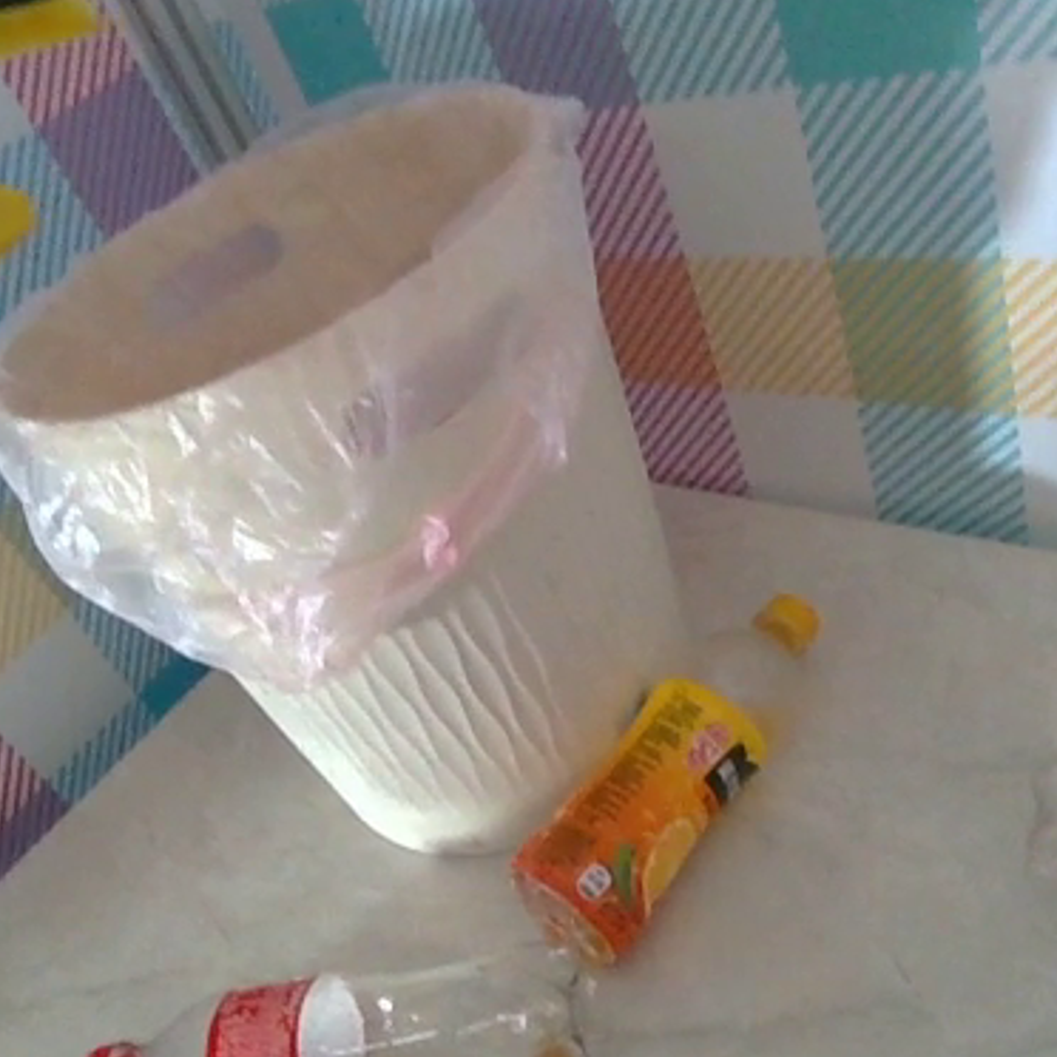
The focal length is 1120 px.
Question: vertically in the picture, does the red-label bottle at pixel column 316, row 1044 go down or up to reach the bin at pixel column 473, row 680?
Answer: up

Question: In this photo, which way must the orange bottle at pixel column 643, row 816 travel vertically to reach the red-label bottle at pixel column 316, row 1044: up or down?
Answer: down

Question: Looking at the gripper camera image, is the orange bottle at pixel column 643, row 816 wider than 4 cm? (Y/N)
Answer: Y

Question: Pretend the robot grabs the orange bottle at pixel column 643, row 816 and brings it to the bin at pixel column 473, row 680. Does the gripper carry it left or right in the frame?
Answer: left

